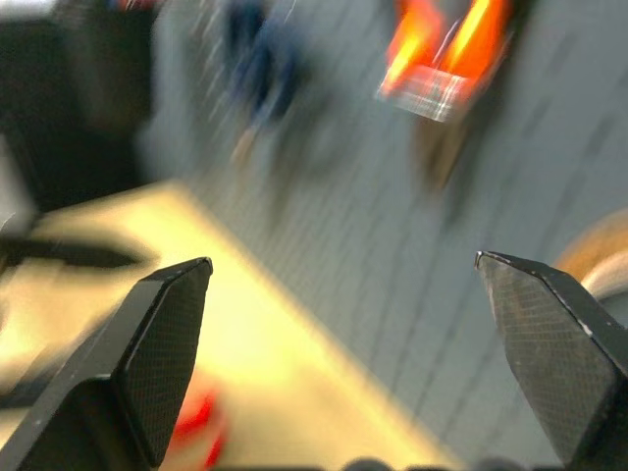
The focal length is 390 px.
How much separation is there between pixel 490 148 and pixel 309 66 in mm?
137

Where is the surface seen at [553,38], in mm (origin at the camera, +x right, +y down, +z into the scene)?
(94, -76, 147)

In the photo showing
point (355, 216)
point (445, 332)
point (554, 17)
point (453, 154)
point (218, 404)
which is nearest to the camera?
point (554, 17)

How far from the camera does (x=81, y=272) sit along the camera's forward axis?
0.209 m

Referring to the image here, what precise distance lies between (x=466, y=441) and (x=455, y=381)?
0.154ft

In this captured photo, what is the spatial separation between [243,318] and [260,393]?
0.299 ft

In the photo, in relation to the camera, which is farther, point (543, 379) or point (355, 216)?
point (355, 216)

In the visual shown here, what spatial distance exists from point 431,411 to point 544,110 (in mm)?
217

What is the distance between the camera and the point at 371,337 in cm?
31.1

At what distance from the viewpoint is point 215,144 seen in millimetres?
429

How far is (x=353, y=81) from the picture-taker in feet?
0.769

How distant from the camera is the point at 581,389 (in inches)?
2.62

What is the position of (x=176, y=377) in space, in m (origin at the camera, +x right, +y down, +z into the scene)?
(-0.028, 0.030, 0.081)

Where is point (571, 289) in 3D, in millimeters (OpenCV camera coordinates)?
(52, 11, 75)

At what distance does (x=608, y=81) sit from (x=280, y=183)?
24.6cm

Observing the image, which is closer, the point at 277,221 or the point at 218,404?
the point at 218,404

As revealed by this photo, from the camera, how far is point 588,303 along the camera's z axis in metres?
0.072

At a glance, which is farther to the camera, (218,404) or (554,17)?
(218,404)

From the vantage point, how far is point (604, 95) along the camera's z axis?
0.141 metres

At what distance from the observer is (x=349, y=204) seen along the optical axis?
27.7 cm

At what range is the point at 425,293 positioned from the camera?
24.7cm

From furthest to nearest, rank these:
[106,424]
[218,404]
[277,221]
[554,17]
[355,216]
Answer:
[277,221] > [218,404] > [355,216] > [554,17] > [106,424]

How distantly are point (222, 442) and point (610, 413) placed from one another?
29.0 cm
